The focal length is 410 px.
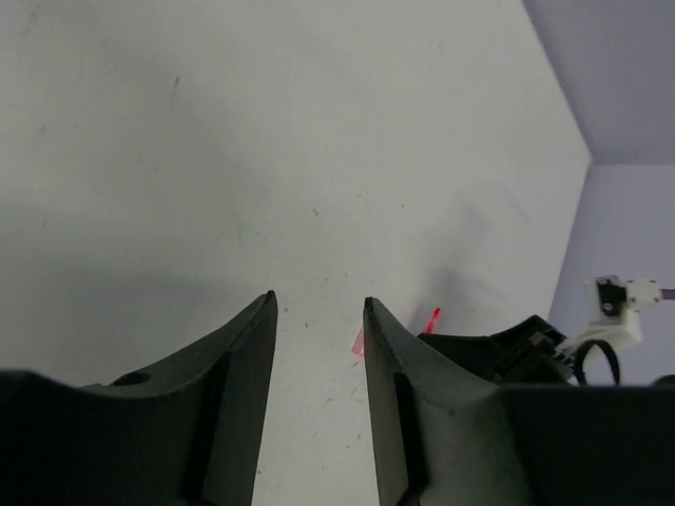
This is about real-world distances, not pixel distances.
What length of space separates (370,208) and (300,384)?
0.155m

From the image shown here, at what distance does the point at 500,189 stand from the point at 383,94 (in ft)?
0.821

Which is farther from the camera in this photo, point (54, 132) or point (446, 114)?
point (446, 114)

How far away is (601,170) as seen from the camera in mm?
810

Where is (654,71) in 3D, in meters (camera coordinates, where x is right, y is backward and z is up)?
(0.420, -0.538, 0.243)

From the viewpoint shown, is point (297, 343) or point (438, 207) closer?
point (297, 343)

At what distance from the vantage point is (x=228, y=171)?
0.252 m

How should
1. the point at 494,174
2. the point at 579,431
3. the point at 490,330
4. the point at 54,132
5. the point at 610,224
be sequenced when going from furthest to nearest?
the point at 610,224 → the point at 490,330 → the point at 494,174 → the point at 54,132 → the point at 579,431

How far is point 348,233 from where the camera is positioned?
0.336 metres

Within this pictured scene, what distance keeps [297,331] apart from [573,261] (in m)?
0.690

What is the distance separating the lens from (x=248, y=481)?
0.105 meters

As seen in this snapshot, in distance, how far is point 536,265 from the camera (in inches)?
25.64

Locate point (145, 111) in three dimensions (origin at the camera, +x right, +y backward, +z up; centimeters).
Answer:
(-9.9, -21.3, 7.5)

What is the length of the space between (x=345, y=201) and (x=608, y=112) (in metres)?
0.564

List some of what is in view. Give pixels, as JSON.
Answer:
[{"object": "cap", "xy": [359, 342]}]

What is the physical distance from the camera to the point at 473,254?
0.495m

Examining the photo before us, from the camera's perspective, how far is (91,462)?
0.146 ft

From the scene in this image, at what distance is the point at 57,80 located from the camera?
0.185 metres
